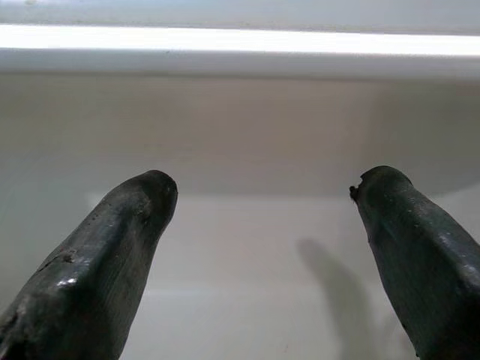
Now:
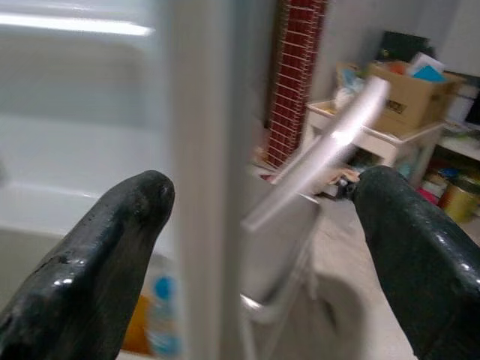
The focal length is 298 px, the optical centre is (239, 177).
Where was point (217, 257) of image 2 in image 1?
out of view
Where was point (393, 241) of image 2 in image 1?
on the gripper
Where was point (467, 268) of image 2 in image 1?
on the gripper
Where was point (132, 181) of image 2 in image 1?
on the gripper
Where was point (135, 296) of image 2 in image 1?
on the gripper
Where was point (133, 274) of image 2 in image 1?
on the gripper
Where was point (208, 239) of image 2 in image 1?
out of view
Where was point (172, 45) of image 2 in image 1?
out of view
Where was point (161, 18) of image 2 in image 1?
out of view
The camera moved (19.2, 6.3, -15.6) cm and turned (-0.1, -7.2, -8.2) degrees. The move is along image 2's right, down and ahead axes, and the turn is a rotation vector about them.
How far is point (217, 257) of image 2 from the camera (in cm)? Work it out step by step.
Same point in image 1: out of view, so can't triangulate
Estimated depth ≈ 31.7 cm
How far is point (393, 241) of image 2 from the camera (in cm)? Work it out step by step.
Same point in image 1: it moves with the camera, so can't triangulate
Estimated depth ≈ 7.8 cm
